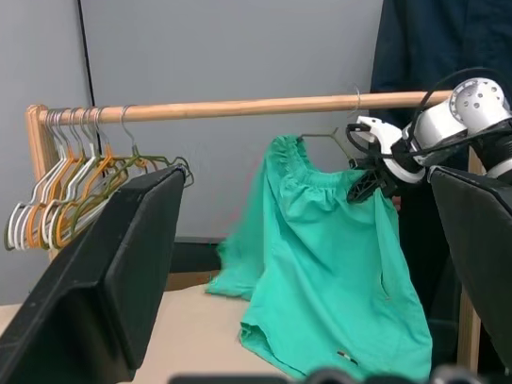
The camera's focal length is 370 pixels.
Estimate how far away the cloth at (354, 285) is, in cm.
59.1
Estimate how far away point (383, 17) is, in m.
0.825
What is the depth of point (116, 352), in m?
0.069
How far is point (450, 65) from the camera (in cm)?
74.0
